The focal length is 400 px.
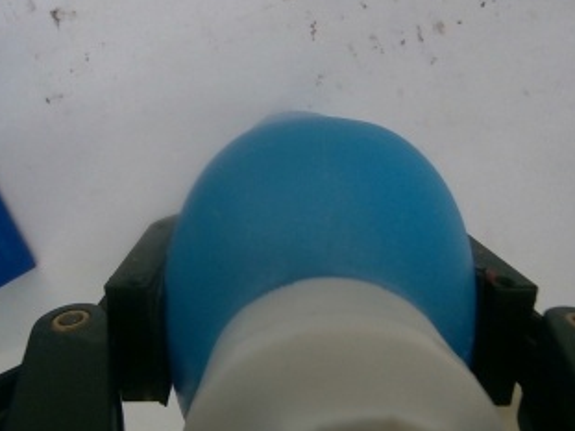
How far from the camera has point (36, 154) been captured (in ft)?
0.704

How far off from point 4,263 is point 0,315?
0.055m

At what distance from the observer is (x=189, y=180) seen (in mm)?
222

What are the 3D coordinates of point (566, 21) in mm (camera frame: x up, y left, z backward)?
(99, -142, -213)

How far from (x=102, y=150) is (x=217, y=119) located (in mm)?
67

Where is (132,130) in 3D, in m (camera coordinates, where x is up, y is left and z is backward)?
(0.047, 0.085, -0.215)

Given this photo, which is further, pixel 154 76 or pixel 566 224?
pixel 566 224

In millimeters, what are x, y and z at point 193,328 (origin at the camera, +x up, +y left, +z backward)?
(-21, 18, -74)

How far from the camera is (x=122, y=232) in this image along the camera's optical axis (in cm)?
22.7

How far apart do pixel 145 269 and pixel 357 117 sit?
168 mm

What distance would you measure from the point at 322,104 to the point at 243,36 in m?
0.055

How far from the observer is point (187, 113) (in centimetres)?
21.5

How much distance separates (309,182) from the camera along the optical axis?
76 millimetres

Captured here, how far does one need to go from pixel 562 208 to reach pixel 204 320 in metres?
0.236

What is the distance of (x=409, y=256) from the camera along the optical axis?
0.076m

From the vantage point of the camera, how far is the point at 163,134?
21.6cm

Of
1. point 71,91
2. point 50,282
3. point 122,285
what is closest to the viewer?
point 122,285

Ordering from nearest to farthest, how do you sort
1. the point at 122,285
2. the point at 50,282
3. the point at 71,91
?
the point at 122,285 < the point at 71,91 < the point at 50,282

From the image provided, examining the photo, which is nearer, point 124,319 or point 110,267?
point 124,319

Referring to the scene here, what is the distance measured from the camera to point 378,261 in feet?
0.238

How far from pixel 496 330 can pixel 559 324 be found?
0.46 inches

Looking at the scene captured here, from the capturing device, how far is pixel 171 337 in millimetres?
77
